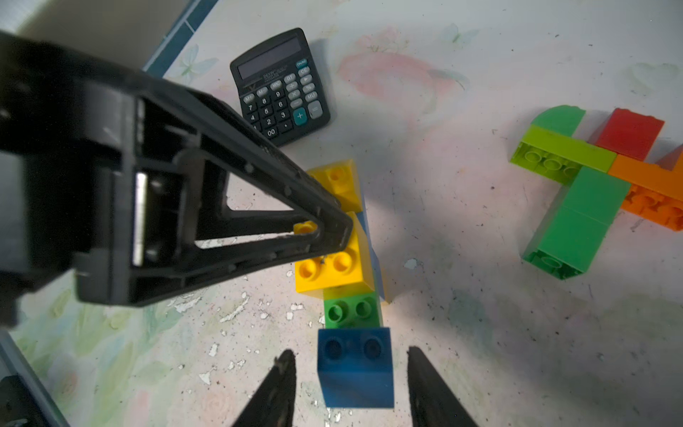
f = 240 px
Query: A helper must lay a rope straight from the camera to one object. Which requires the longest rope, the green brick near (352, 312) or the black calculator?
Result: the black calculator
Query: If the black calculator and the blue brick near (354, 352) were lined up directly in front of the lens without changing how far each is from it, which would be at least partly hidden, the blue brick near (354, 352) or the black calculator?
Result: the black calculator
